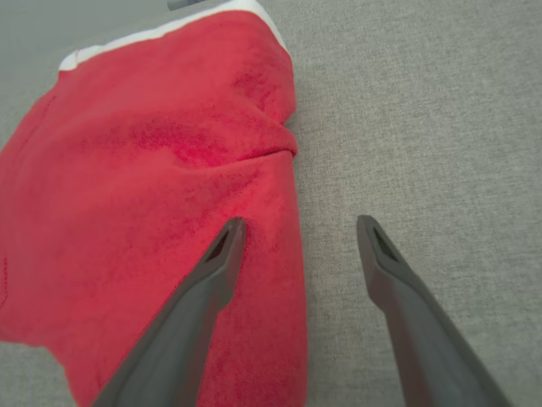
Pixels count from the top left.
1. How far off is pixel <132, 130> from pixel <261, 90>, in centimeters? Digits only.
5.6
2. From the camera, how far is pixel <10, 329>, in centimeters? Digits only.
12.6
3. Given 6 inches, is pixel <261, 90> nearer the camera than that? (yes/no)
Yes.
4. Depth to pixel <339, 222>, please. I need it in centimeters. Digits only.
12.9
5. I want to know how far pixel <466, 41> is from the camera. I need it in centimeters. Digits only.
14.9
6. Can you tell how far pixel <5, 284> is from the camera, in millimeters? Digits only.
128
